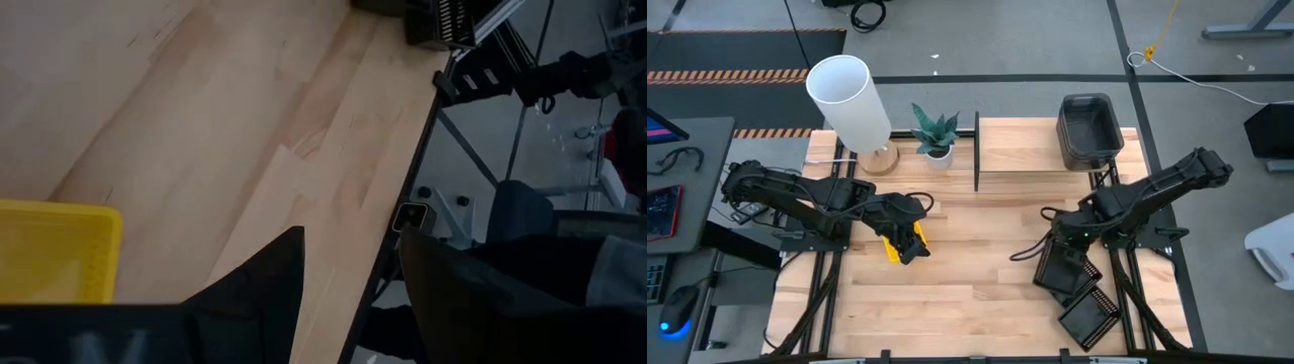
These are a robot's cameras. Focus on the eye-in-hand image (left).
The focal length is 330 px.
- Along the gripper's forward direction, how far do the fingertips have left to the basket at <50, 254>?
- 0.107m from the fingertips.
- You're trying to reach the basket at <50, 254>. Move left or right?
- Confirmed: left.
